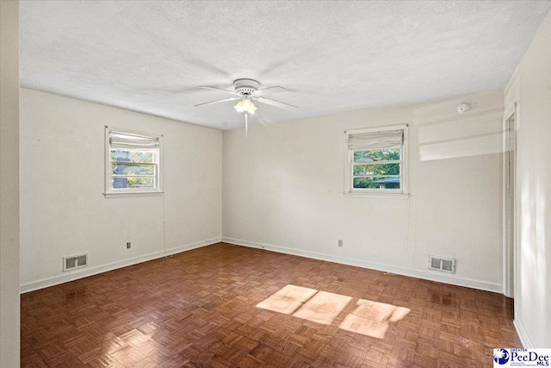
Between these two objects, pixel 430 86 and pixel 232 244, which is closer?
pixel 430 86

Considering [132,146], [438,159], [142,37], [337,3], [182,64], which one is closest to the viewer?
[337,3]

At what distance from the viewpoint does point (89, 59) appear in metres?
2.51

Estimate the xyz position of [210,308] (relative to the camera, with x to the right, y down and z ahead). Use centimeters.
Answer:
(-69, 131, 294)

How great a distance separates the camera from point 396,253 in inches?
159

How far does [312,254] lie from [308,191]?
3.61 feet

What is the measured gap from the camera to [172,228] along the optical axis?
510 cm

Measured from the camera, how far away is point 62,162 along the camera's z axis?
12.1 feet

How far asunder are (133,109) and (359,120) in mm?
3525

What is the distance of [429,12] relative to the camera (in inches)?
70.9

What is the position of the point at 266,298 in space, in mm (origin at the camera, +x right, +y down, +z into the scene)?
(-104, 1319, 3197)

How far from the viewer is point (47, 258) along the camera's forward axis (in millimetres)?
3535

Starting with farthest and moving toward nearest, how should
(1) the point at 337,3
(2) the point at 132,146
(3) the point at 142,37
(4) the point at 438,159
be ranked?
(2) the point at 132,146
(4) the point at 438,159
(3) the point at 142,37
(1) the point at 337,3

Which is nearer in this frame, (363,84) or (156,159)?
(363,84)

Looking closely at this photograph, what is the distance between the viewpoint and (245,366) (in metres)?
2.01

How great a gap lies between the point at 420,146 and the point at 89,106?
4697 millimetres

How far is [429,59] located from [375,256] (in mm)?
2828

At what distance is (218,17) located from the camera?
187cm

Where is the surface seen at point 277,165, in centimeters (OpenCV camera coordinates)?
(4, -34, 529)

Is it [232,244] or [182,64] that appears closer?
[182,64]

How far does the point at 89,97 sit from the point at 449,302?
511 centimetres

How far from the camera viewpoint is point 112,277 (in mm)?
3832

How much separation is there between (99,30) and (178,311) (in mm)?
2587
